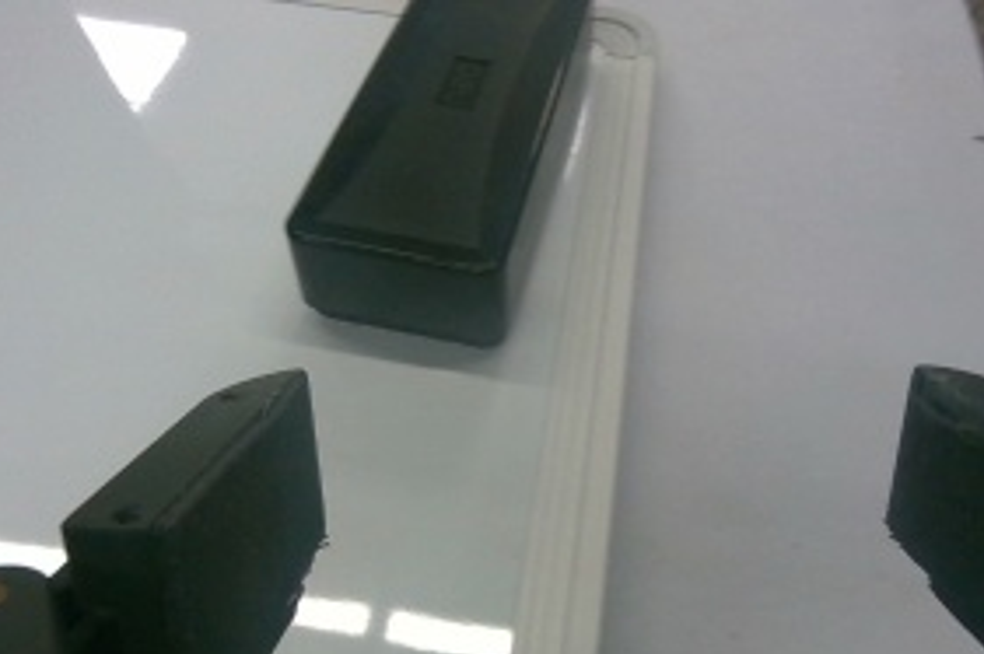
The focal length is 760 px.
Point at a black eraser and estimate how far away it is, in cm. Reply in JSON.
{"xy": [442, 159], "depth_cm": 18.5}
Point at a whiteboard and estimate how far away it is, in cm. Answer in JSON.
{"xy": [22, 351], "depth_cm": 18.7}
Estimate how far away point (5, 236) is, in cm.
20.6
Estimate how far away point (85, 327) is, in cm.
19.2
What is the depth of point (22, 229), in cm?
20.8
